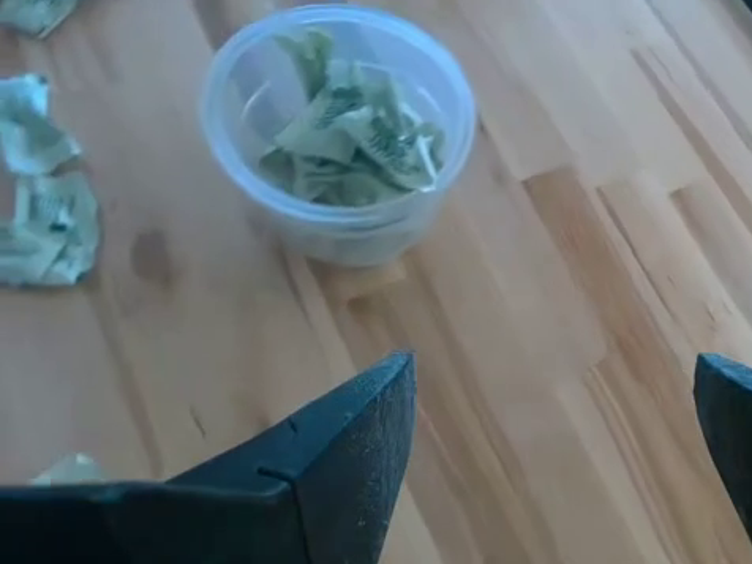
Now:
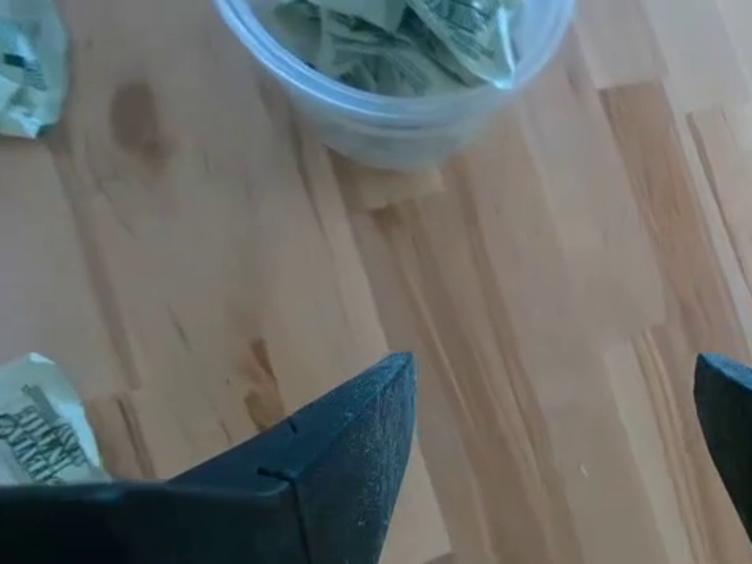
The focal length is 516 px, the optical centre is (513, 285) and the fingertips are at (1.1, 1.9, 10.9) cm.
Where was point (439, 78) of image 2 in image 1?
[386, 189]
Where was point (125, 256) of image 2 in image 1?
[148, 365]
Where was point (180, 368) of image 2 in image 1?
[199, 452]
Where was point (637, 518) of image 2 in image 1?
[614, 535]
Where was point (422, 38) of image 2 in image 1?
[370, 165]
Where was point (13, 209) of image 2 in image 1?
[56, 341]
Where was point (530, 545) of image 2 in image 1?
out of view
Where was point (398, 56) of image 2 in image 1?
[354, 178]
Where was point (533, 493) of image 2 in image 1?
[516, 522]
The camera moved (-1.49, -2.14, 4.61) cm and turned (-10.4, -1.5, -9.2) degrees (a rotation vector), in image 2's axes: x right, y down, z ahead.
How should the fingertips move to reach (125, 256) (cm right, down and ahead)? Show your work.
Same point in image 1: (148, 365)
Lens distortion: small
Without the rotation = (148, 365) rotated by (10.4, 1.5, 9.2) degrees = (168, 214)
Shift in x = 168 - 125 = 43 px
Pixels from centre = 168 - 513 = -345 px
Depth = (focal length * move right - pixels from centre * move ahead) / shift = (516 * (-1.49) - (-345) * 4.61) / 43 = (-768.84 - (-1590.45)) / 43 = 821.61 / 43 = 19.1 cm
Right of the camera: about -14.6 cm
Down from the camera: about -1.1 cm
Offset = (right, down, depth) - fingertips = (-14.6, -1.1, 19.1) - (1.1, 1.9, 10.9) = (-15.7, -3.0, 8.2) cm
Is that point where the fingertips would close? no
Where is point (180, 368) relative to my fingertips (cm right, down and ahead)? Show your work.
Same point in image 1: (199, 452)
Lens distortion: small
Without the rotation = (199, 452) rotated by (10.4, 1.5, 9.2) degrees = (213, 304)
Shift in y = 304 - 368 = -64 px
Pixels from centre = 304 - 285 = 19 px
Depth = (focal length * move down - pixels from centre * move ahead) / shift = (516 * (-2.14) - 19 * 4.61) / (-64) = (-1104.24 - 87.59) / (-64) = -1191.83 / (-64) = 18.6 cm
Right of the camera: about -12.2 cm
Down from the camera: about 3.0 cm
Offset = (right, down, depth) - fingertips = (-12.2, 3.0, 18.6) - (1.1, 1.9, 10.9) = (-13.3, 1.1, 7.7) cm
Is that point where the fingertips would close? no
